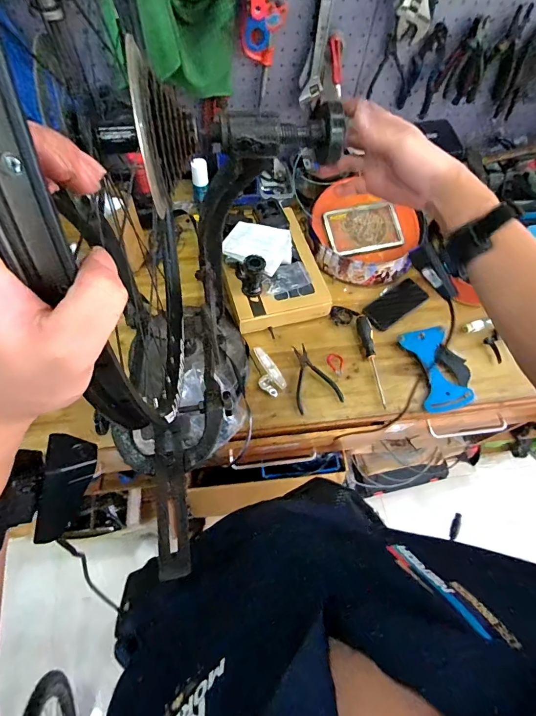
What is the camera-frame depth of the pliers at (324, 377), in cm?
80.7
